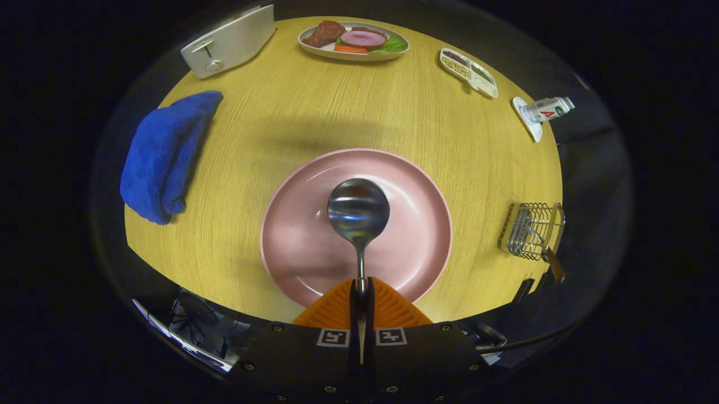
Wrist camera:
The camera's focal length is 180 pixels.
### How far off is the point at (497, 265) from whoever took this picture, in inches? Just the number.
10

### Who's farther from the camera here, the spoon at (358, 212) or the point at (256, 207)?
point at (256, 207)

### Calculate the distance from the spoon at (358, 212) to the pink plate at (303, 235). Use inches. Just the number.
3

### Which of the point at (409, 110) and the point at (217, 168) is at the front, depth-wise?
point at (217, 168)

### Which is more close to camera, the point at (459, 282) or the pink plate at (303, 235)?
pink plate at (303, 235)

### What's the distance from my viewpoint to the point at (415, 87), in inches? Just the number.
9

### Give me the depth of the point at (330, 115). Use inches. Just the number.
8

### how far is the point at (330, 115) from the point at (256, 207) in real life
Use inches. Just the number.
6

